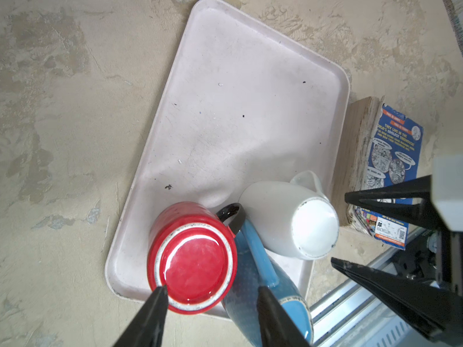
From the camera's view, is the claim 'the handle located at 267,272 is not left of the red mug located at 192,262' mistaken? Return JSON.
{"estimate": "no"}
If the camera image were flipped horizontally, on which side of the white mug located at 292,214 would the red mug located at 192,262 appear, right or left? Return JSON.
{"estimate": "right"}
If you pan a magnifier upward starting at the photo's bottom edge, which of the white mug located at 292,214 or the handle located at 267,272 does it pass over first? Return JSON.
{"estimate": "the handle"}
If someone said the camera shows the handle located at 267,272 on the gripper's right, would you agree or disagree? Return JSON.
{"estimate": "agree"}
